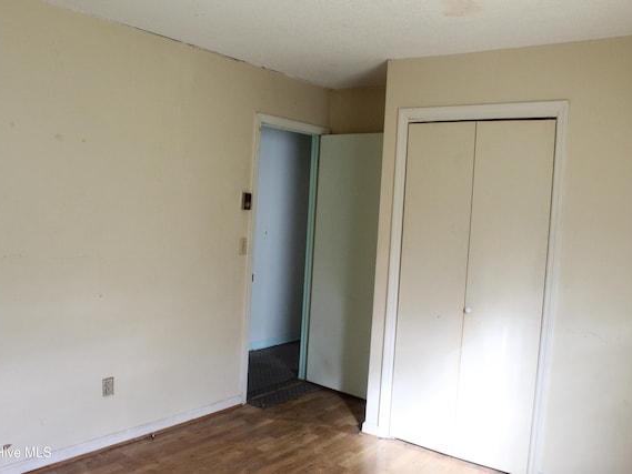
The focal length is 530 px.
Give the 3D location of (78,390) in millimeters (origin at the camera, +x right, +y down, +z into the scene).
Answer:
(-1236, 797, 2755)

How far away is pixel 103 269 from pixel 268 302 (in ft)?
8.01

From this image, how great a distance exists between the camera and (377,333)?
3299 millimetres

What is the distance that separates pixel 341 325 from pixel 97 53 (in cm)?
242

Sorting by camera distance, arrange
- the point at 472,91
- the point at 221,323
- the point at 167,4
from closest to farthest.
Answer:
the point at 167,4, the point at 472,91, the point at 221,323

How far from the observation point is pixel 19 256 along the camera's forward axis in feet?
8.11

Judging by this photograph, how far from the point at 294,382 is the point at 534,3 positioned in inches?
121

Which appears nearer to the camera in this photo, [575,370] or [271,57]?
[575,370]

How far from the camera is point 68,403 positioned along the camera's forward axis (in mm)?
2717

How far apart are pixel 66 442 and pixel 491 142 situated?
2.74m

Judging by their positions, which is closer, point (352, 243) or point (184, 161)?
point (184, 161)

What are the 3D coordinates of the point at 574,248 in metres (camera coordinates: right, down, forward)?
(1.30, 0.06, 2.71)

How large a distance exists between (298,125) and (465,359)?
199 centimetres

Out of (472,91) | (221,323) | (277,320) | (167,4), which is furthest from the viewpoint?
(277,320)

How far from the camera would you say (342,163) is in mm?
3952

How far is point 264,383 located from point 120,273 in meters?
1.68

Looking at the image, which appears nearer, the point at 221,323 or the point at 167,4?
the point at 167,4

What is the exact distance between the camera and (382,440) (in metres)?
3.25

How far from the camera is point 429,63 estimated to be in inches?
122

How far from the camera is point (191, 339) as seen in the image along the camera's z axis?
3329 mm

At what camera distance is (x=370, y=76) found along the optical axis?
366 centimetres

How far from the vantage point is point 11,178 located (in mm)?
2424

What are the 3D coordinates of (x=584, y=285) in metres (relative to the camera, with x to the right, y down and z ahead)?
(1.34, 0.24, 2.70)
